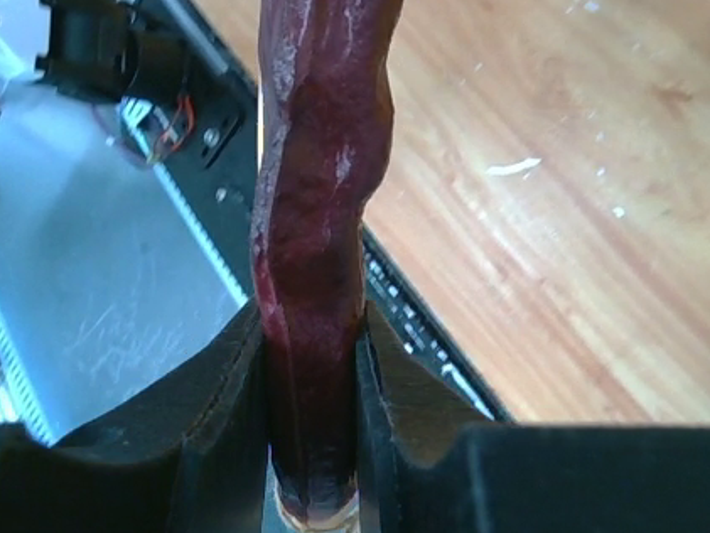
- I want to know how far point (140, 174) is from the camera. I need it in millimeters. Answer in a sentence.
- Looking through the camera, point (140, 174) is about 645 millimeters away.
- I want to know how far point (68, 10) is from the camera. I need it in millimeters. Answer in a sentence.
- Looking through the camera, point (68, 10) is about 476 millimeters away.
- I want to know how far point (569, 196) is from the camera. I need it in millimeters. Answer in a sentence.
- Looking through the camera, point (569, 196) is about 403 millimeters away.
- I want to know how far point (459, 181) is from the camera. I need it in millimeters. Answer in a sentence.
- Looking through the camera, point (459, 181) is about 445 millimeters away.
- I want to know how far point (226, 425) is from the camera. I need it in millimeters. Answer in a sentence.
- Looking through the camera, point (226, 425) is about 89 millimeters away.
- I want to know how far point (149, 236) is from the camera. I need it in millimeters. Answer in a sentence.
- Looking through the camera, point (149, 236) is about 639 millimeters away.
